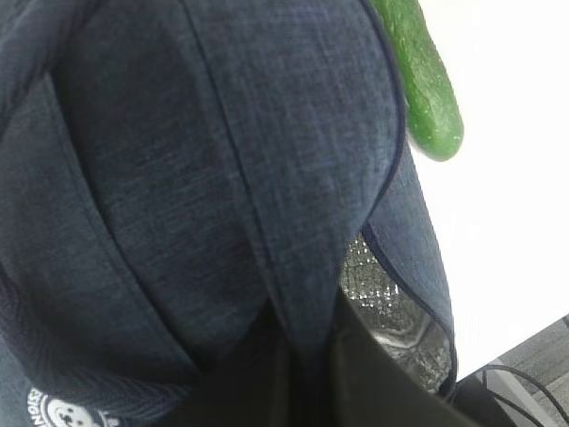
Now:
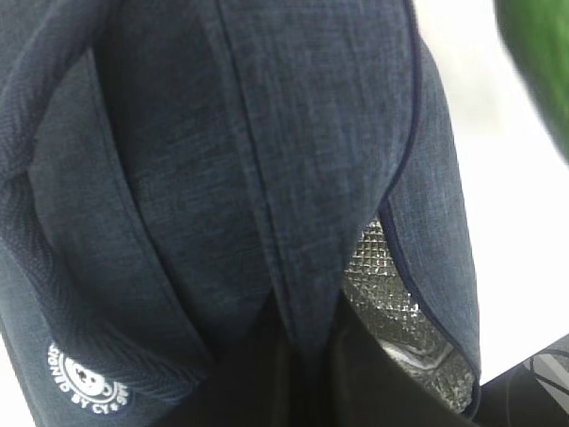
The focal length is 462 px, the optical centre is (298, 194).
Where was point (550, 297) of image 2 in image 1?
[487, 318]
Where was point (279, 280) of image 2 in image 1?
moved
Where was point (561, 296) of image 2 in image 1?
[498, 317]
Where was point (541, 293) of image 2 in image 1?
[478, 315]
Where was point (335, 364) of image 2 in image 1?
on the gripper
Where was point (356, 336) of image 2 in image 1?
on the gripper
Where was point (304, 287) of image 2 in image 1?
moved
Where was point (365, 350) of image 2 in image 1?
on the gripper
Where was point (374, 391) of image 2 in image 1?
on the gripper
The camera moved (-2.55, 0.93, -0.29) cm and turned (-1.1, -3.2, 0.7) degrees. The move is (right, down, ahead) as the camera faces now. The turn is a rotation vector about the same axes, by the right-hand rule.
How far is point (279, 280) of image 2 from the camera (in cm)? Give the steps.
Match in image 1: it moved, so can't triangulate
Depth ~ 9.1 cm
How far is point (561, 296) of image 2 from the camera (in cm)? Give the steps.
Match in image 1: (498, 317)
Lens distortion: small
Without the rotation = (498, 317) rotated by (1.1, 3.2, -0.7) degrees = (530, 308)
Shift in x = 530 - 561 = -31 px
Pixels from centre = 530 - 298 = 232 px
Depth = (focal length * move right - pixels from centre * move ahead) / shift = (462 * (-2.55) - 232 * (-0.29)) / (-31) = (-1178.1 - (-67.28)) / (-31) = -1110.82 / (-31) = 35.8 cm
